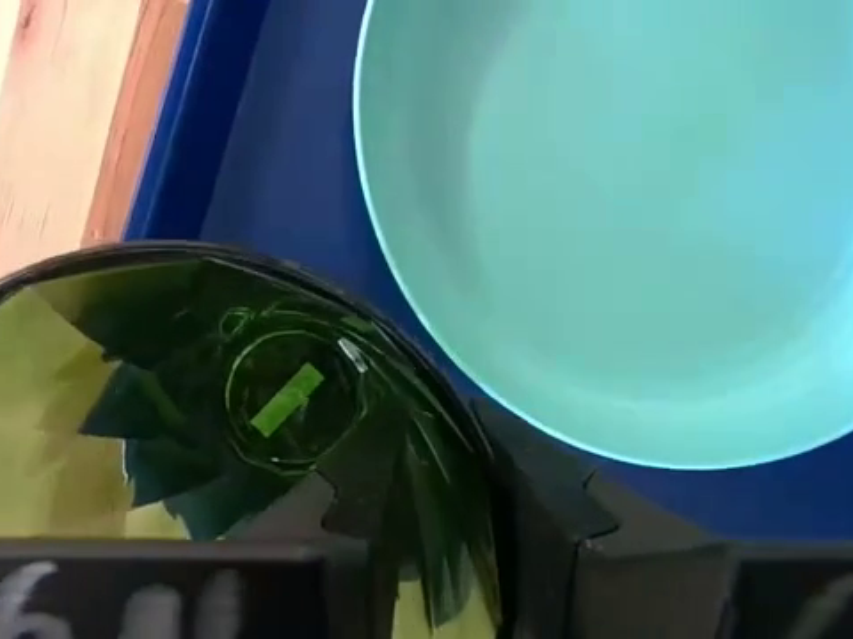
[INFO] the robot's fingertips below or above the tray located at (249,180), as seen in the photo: below
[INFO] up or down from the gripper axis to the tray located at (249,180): up
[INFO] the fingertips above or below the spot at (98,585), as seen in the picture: above
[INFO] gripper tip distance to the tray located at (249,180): 15.9 cm
